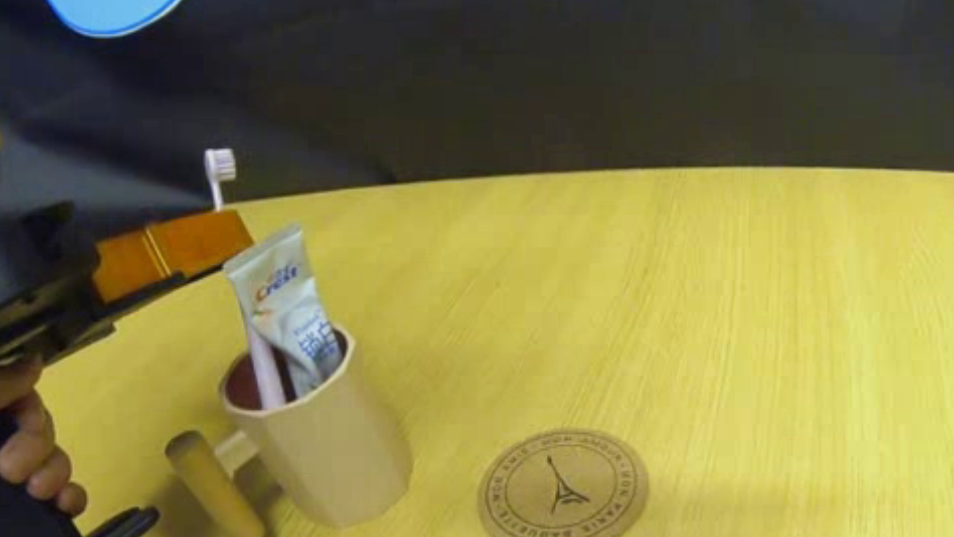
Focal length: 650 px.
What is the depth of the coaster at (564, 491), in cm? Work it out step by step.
True size ~ 8.4 cm
Edge pixels: (480, 493), (645, 493)
Size in the image = 645 - 480 = 165 px
Depth = focal length * true size / size in the image = 650 * 8.4 / 165 = 33.1 cm
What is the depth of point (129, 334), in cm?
64.8
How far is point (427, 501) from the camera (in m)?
0.33
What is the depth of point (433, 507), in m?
0.33
